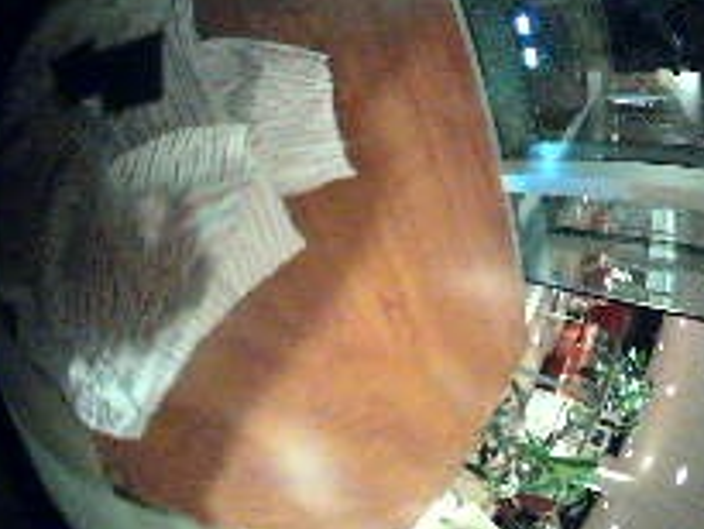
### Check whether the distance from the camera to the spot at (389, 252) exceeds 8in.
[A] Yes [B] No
[A]

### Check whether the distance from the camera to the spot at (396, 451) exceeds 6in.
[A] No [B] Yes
[B]

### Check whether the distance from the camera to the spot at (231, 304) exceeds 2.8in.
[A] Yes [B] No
[A]

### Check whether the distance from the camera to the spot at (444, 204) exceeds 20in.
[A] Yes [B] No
[B]

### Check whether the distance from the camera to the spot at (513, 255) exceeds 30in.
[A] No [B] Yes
[A]

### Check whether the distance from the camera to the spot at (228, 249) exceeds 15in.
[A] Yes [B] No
[B]

